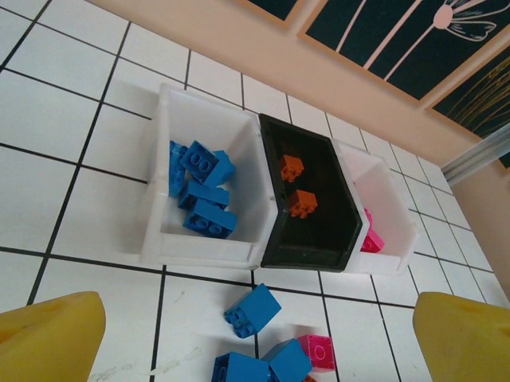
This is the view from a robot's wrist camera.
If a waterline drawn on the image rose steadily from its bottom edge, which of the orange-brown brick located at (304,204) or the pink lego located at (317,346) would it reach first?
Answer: The pink lego
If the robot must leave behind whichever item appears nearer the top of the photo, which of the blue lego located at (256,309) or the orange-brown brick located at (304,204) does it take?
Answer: The blue lego
